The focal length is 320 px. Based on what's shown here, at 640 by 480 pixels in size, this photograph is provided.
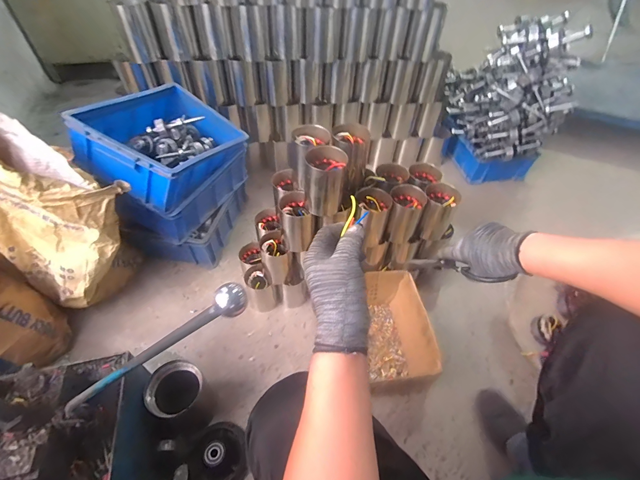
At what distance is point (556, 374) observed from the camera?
20.14 inches

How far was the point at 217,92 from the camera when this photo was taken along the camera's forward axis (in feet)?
4.111

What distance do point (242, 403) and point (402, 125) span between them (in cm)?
125.0

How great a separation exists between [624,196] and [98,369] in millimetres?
2230

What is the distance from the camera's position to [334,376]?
32.5 cm

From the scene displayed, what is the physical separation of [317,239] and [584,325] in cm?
43.0

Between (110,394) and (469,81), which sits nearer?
(110,394)

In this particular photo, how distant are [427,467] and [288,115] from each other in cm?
126.1

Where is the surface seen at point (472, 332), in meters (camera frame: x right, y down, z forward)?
(0.482, 0.293, 1.025)

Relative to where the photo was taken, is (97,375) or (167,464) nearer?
(97,375)

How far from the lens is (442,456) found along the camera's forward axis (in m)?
0.793

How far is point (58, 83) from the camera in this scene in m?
2.046

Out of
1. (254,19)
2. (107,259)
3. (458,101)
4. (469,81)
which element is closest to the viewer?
(107,259)

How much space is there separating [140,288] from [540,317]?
49.56 inches

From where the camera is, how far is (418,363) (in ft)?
2.792

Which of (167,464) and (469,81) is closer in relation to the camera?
(167,464)

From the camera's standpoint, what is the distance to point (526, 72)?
3.681ft

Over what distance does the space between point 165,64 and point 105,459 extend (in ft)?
3.890

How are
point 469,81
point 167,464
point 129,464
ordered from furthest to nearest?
point 469,81 → point 167,464 → point 129,464

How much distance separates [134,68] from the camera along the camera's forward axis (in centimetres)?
114.4

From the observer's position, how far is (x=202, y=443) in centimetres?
72.9

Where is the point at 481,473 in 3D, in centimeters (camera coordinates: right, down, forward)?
(38.2, 55.2, 76.6)

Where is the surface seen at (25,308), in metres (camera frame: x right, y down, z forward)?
(-0.781, 0.182, 0.861)
